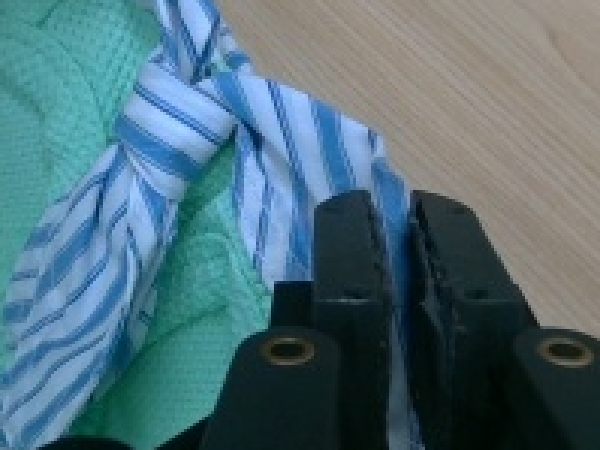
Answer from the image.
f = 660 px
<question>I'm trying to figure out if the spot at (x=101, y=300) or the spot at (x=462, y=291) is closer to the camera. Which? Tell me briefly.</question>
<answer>The spot at (x=462, y=291).</answer>
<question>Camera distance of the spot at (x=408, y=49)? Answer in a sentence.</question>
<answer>Its depth is about 8.3 inches.</answer>
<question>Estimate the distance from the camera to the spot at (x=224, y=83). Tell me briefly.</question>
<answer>Maybe 4.0 inches.</answer>
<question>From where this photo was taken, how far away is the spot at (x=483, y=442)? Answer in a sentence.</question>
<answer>It's about 3.0 inches away.</answer>
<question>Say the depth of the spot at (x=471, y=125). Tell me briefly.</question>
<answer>Looks like 7.8 inches.</answer>
